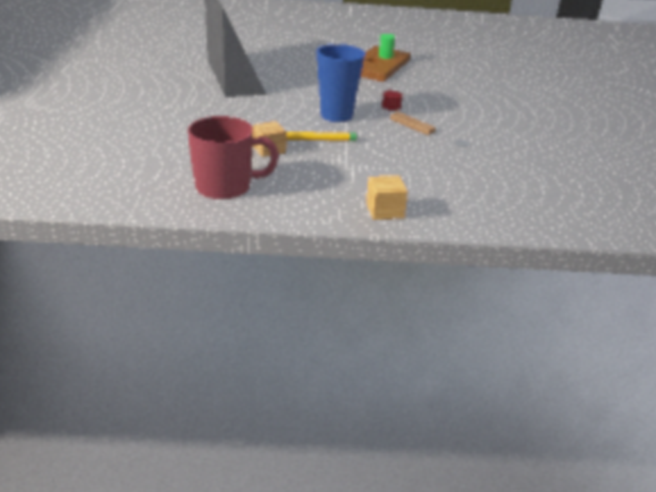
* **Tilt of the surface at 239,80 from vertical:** 0°
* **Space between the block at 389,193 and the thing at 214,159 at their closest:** 10.4 cm
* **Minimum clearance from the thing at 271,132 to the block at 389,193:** 14.9 cm
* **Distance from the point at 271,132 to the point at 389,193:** 19.5 cm
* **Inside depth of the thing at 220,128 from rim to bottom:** 6.9 cm
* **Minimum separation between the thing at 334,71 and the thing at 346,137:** 5.0 cm
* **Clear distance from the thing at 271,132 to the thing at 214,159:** 5.0 cm
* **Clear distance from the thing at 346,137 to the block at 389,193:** 15.6 cm
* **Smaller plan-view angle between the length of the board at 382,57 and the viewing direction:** 23°
